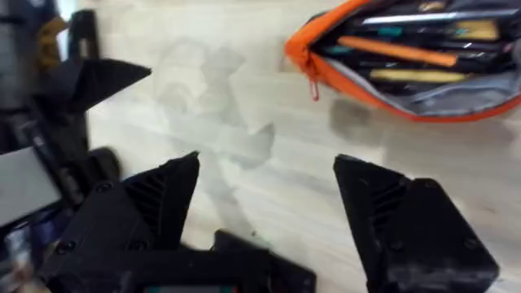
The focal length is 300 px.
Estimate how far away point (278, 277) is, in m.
0.477
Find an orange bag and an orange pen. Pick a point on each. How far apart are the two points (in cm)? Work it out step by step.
Orange bag: at (317, 68), depth ≈ 29.5 cm
Orange pen: at (404, 52), depth ≈ 28.4 cm
Difference across the image ≈ 8.1 cm
Depth difference = 29.5 - 28.4 = 1.1 cm
Straight-line distance = sqrt(difference across the image^2 + depth difference^2) = sqrt(8.1^2 + 1.1^2) = 8.2 cm
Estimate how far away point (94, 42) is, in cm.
64.5
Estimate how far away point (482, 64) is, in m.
0.259
